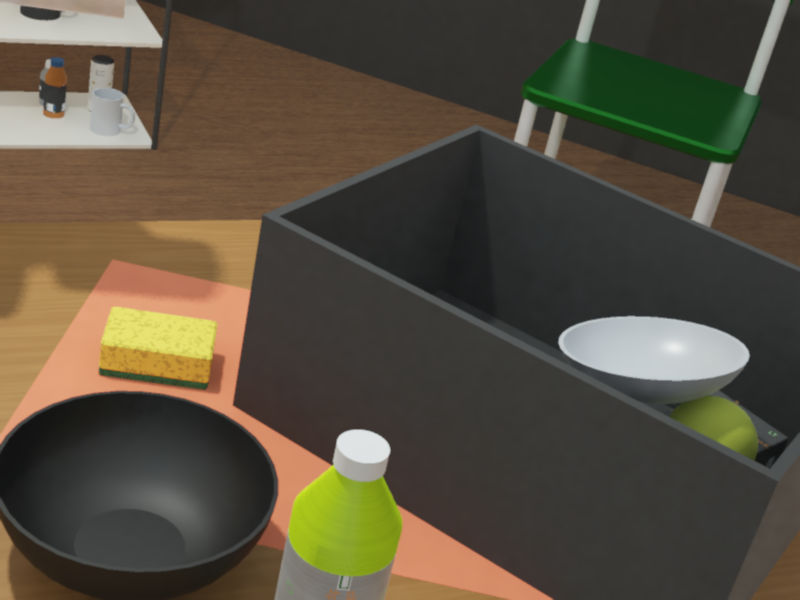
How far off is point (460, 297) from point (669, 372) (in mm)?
319

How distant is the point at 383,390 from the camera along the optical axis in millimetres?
920

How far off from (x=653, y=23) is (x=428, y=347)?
2.663 m

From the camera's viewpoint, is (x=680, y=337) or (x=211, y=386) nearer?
(x=680, y=337)

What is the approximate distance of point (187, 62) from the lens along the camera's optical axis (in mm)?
3528

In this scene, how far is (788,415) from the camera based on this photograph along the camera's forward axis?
1071 millimetres

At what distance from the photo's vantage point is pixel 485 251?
3.902 feet

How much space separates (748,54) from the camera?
3.304 meters

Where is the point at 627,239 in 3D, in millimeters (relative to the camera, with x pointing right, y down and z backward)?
(194, -52, -1102)

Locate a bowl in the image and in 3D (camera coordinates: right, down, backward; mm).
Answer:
(134, 493), at (-183, 134, -894)

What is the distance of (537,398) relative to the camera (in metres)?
0.846

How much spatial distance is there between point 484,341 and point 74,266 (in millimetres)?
456

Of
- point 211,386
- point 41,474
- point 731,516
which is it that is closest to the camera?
point 731,516

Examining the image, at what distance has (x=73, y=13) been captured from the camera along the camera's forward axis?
295.1 cm

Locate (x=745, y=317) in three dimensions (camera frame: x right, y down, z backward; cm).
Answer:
(28.4, 1.4, -106.4)

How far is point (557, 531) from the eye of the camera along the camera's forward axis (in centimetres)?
87.2

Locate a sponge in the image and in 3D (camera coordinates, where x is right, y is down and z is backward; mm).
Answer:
(157, 348), at (-188, 38, -1005)

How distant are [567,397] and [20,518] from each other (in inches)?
14.10

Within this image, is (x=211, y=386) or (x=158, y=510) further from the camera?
(x=211, y=386)
